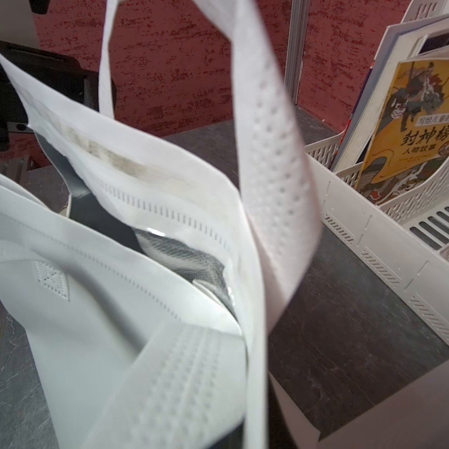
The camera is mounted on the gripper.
1. Would the centre of the photo get closer to the bag seen at [73, 298] if the bag seen at [73, 298] were nudged slightly leftward?
no
2. Answer true or false: in the wrist camera view, the gripper is to the left of the yellow-cover book seen at [442, 91].
true
3. The bag seen at [73, 298] should sit in the middle of the final image. Adding canvas is not allowed, only trimming: which side, left or right?
right
4. Suppose a check flags an error unless the yellow-cover book seen at [442, 91] sits left of the gripper from the camera's view. Would the check pass?
no
